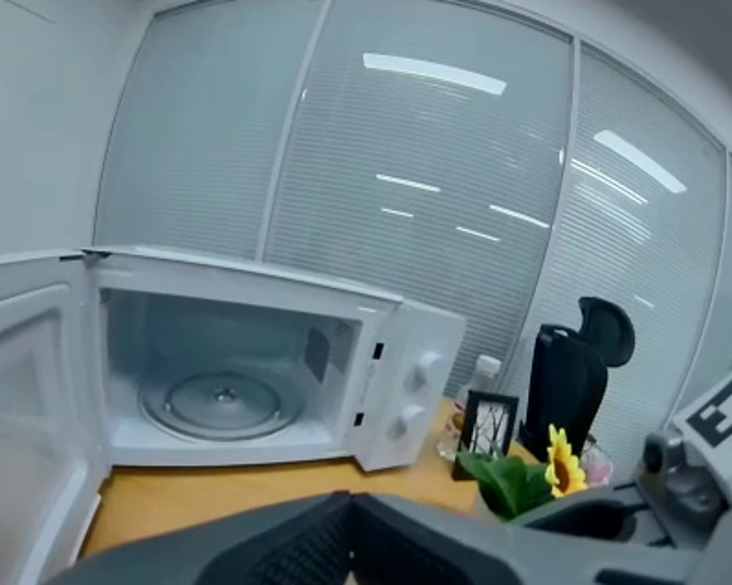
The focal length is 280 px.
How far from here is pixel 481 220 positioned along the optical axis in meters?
1.027

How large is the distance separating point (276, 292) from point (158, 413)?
23.6 cm

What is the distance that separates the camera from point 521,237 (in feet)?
3.322

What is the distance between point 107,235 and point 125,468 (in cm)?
150.1

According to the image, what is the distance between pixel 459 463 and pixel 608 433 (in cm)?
123.1

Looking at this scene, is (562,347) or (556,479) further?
(562,347)

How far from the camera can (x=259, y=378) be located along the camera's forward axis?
476mm

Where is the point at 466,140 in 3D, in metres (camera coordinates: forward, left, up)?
(1.024, -0.385, 0.601)

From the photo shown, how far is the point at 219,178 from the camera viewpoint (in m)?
1.097

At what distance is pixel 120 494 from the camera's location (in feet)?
0.611

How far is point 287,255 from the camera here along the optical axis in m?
1.095

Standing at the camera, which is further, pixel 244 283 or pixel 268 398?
pixel 268 398

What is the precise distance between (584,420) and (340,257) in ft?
3.100

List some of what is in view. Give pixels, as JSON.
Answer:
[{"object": "glass turntable", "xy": [221, 400]}]

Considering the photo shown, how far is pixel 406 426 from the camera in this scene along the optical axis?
334 mm

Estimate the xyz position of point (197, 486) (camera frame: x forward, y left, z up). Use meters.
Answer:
(0.241, 0.203, -0.221)

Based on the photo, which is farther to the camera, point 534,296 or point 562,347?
point 534,296

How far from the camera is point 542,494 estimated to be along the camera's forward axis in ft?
0.654
